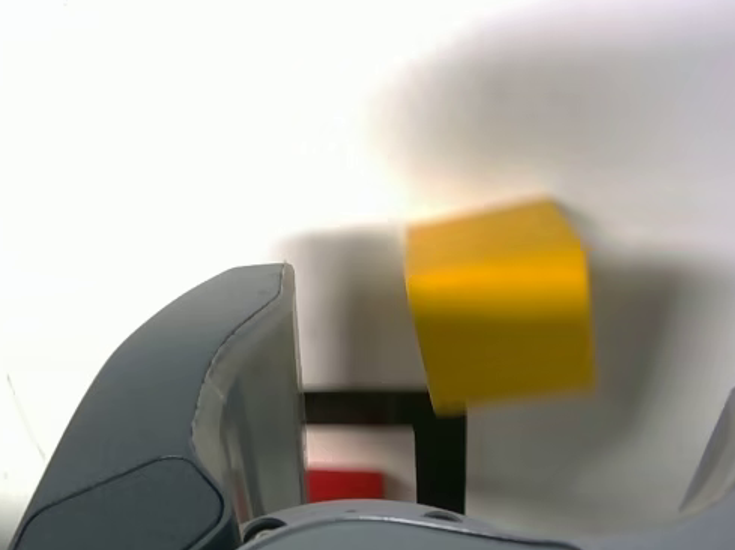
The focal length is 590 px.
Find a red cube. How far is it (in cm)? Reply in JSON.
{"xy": [344, 483], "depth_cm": 22.8}
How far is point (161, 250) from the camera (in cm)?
19.4
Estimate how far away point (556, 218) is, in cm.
15.0
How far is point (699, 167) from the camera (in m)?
0.153
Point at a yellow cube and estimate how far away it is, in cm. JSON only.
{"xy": [499, 302], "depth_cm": 13.8}
